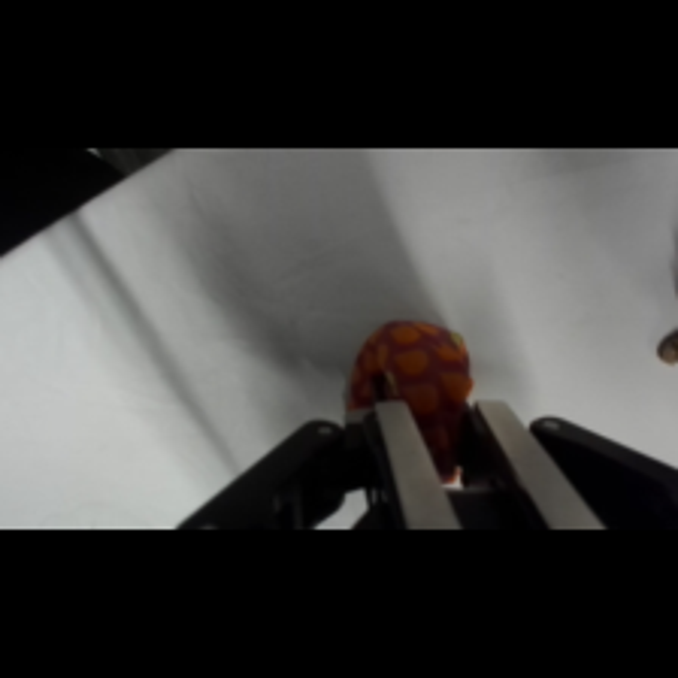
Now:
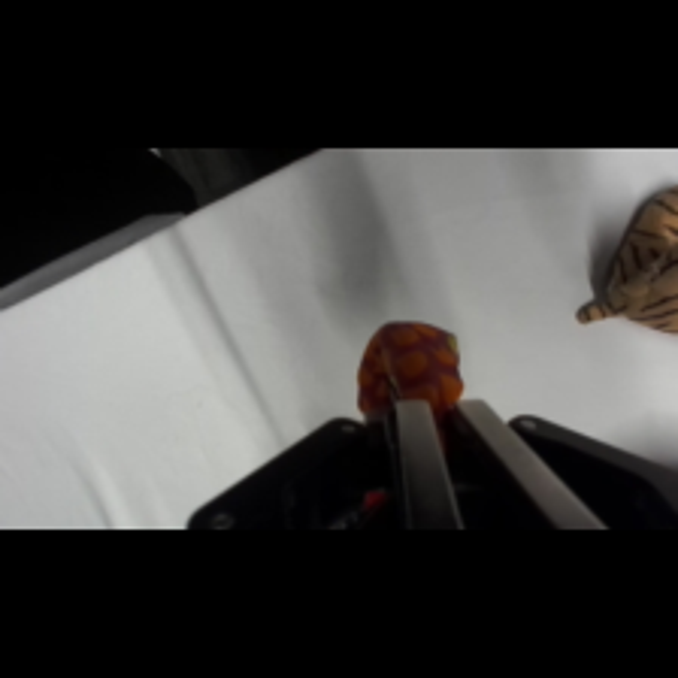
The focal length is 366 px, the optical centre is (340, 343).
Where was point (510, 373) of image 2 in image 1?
hidden
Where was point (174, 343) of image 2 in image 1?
[35, 447]
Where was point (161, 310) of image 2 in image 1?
[5, 399]
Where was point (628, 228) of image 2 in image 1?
out of view
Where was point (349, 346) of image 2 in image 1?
hidden
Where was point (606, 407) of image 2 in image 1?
out of view
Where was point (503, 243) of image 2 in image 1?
[549, 249]
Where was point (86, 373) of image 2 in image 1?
out of view
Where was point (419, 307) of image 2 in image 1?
hidden
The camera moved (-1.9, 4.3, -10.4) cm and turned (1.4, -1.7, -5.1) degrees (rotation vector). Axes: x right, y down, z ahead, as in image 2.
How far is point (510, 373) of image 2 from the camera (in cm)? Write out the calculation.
Match in image 1: hidden, so can't triangulate
Depth by eye ≈ 28.1 cm
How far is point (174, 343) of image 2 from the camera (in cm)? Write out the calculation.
Match in image 1: (35, 447)
Lens distortion: small
Corrected for the turn = (35, 447) rotated by (-1.4, 1.7, 5.1) degrees = (43, 427)
Parallax in x = 43 − 174 = -131 px
Pixels from centre = 43 − 340 = -297 px
Depth = (focal length × move right − pixels from centre × move ahead) / parallax = (366 × (-1.9) − (-297) × (-10.4)) / (-131) = (-695.4 − 3088.8) / (-131) = -3784.2 / (-131) = 28.9 cm
